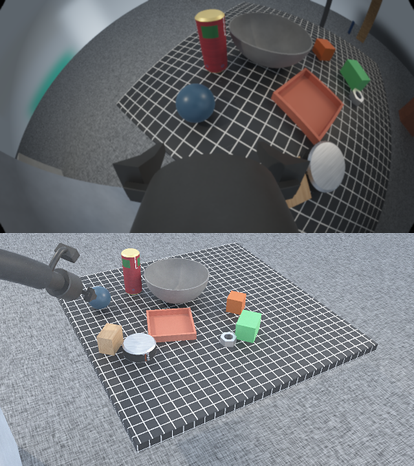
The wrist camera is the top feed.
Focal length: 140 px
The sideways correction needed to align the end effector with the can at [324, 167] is seventeen centimetres right.
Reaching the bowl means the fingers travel seventeen centimetres right, fifteen centimetres up and thirty centimetres forward.
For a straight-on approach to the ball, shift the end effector two centimetres left and one centimetre up.
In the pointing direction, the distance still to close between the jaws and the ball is ten centimetres.
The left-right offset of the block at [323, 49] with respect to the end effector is thirty-one centimetres right.
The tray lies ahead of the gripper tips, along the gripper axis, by fourteen centimetres.
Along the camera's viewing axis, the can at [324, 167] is sixteen centimetres out.
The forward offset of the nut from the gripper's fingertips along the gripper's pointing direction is twelve centimetres.
